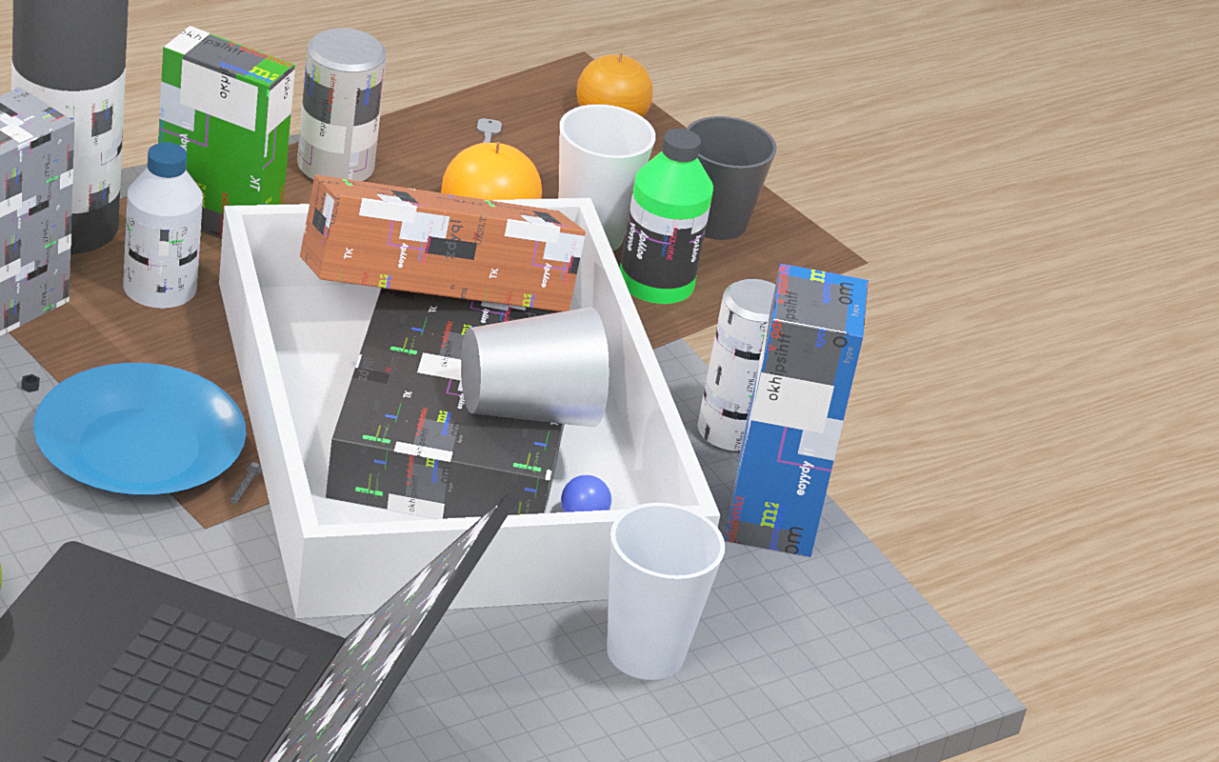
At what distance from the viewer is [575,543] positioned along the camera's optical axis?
2062 millimetres

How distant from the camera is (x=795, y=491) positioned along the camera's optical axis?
84.23 inches

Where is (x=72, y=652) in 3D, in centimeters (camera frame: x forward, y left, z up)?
(196.9, 36.3, -18.4)

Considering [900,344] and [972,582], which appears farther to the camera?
[900,344]

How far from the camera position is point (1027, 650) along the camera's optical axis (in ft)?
11.610

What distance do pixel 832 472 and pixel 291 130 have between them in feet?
3.293

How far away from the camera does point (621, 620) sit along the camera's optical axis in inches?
79.42

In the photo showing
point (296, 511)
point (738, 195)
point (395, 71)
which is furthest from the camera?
point (395, 71)

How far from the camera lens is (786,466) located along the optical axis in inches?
83.72

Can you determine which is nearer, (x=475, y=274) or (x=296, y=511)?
(x=296, y=511)

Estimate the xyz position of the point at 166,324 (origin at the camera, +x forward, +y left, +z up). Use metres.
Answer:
(2.291, 0.349, 0.045)

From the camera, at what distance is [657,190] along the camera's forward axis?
92.46 inches

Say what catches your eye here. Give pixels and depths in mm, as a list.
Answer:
- plate (139, 429): 2178 mm
- cup (538, 369): 2122 mm

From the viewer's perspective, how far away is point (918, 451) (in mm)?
3823

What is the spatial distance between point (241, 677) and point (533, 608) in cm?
23.0

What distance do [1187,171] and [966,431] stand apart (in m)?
0.830

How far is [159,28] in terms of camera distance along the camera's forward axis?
14.428 feet

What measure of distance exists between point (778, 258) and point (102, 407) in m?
0.615
